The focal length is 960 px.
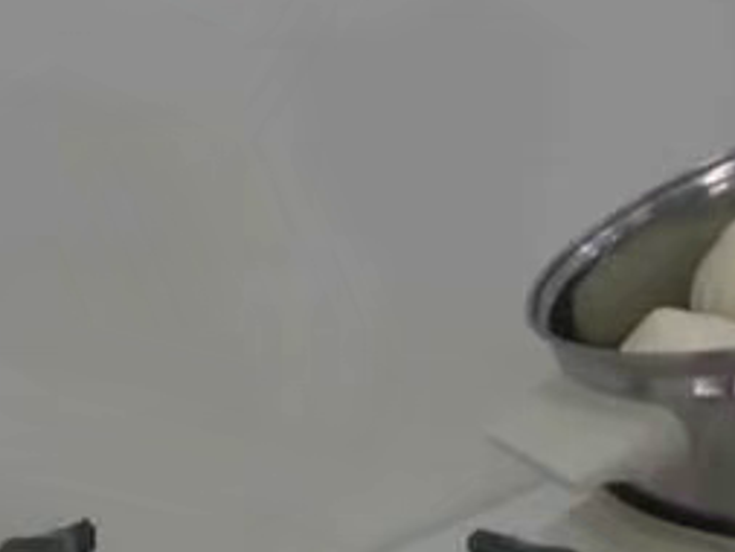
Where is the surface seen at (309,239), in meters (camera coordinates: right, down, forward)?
(-0.044, -0.026, 0.701)

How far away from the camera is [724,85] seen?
0.707 metres

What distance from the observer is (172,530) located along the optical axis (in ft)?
2.392

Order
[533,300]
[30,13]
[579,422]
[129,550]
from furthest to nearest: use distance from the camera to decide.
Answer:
1. [129,550]
2. [30,13]
3. [533,300]
4. [579,422]

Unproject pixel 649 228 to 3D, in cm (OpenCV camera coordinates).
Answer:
(14.5, -2.5, 52.4)

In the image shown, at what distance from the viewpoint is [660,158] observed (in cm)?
71.7

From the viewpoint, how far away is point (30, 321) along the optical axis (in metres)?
0.690

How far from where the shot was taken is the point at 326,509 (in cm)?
73.9

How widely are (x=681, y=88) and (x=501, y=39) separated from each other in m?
0.132

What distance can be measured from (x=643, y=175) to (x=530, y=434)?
0.376 meters

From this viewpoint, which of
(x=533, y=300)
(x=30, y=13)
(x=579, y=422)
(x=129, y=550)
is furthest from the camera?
(x=129, y=550)

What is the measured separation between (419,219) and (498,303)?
8.7 cm

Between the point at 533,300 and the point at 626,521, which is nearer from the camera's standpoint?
the point at 626,521

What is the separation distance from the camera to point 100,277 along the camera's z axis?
27.17 inches

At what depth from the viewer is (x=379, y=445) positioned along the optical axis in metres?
0.734

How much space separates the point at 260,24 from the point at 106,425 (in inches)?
12.48

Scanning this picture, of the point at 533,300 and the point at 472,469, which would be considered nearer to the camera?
the point at 533,300

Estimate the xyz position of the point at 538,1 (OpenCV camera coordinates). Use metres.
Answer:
(0.116, -0.189, 0.686)

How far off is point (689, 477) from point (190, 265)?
1.381 ft

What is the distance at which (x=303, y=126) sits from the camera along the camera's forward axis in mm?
686

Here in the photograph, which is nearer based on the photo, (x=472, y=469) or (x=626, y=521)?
(x=626, y=521)

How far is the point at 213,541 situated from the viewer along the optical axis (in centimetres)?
73.4

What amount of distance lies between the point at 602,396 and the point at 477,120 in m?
0.347
